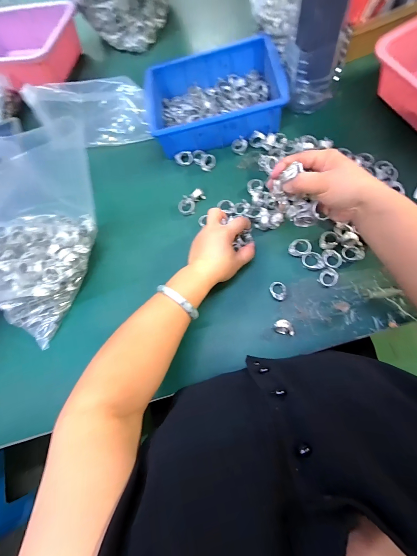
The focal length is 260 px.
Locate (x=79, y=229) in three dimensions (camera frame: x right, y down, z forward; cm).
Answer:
(-21.7, -8.1, 43.2)

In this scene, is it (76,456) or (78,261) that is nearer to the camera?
(76,456)

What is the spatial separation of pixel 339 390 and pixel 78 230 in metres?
0.429

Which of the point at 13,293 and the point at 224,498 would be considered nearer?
the point at 224,498

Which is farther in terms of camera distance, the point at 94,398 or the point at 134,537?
the point at 94,398

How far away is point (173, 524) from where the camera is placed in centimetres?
16.0

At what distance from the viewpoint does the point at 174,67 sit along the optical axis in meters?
0.513

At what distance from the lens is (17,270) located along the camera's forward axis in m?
0.403

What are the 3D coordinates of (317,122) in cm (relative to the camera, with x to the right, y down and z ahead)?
(24.0, -34.2, 56.4)

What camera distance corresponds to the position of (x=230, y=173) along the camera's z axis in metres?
0.478

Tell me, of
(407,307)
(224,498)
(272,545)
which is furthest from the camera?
(407,307)

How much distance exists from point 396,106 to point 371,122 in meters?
0.061

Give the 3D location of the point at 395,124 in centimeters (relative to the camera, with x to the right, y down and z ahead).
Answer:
(33.1, -27.2, 45.4)

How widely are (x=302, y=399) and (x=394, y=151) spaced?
0.497m

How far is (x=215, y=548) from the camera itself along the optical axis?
148 millimetres

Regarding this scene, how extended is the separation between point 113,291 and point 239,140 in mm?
365

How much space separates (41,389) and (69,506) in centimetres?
31.1

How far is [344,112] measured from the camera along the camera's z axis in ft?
1.732

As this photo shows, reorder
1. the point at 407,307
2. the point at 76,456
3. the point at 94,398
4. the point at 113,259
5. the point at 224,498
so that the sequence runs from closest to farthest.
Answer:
the point at 224,498 → the point at 76,456 → the point at 94,398 → the point at 407,307 → the point at 113,259

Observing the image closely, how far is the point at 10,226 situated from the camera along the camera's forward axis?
43.2cm

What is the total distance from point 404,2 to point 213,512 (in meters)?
0.805

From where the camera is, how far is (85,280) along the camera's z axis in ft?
1.500

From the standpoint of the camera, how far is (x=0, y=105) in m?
0.561
